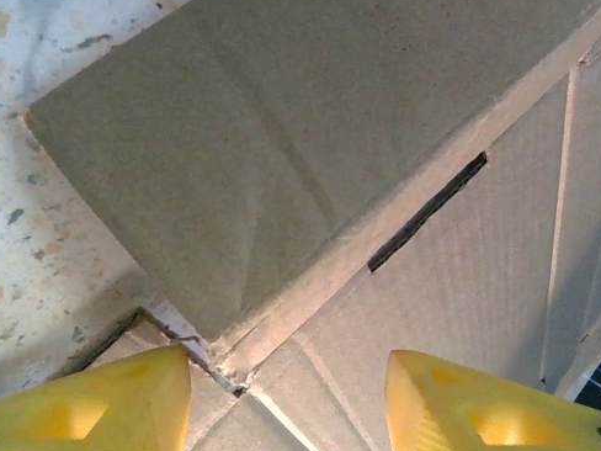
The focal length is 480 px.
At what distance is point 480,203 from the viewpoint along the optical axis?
18.6 cm

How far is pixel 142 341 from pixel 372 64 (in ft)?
0.24

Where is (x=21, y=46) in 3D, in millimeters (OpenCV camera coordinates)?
(-40, -26, 65)

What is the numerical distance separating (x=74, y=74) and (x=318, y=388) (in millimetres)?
130

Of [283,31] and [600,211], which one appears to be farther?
[600,211]

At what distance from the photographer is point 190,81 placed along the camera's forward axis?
7.7 centimetres

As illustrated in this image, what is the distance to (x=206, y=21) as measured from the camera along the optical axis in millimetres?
78

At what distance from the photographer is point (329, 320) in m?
0.15

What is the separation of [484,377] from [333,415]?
0.378ft

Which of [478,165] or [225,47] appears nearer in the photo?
[225,47]

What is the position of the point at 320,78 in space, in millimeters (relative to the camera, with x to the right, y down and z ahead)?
(4, -26, 83)

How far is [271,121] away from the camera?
80 millimetres

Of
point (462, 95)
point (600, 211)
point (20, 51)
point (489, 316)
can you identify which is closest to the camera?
point (20, 51)

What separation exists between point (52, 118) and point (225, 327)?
42mm

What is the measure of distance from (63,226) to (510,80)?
8.7 centimetres

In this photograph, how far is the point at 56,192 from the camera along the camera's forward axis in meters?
0.08

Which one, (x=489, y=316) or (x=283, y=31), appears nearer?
(x=283, y=31)

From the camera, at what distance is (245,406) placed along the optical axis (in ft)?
0.47

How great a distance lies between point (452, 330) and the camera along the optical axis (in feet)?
0.74

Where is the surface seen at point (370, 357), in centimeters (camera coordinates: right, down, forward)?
(2.6, 4.9, 18.2)

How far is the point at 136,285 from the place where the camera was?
98 millimetres

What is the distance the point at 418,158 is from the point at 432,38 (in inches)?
0.91

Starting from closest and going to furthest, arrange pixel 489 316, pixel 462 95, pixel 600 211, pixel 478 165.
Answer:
pixel 462 95 → pixel 478 165 → pixel 489 316 → pixel 600 211
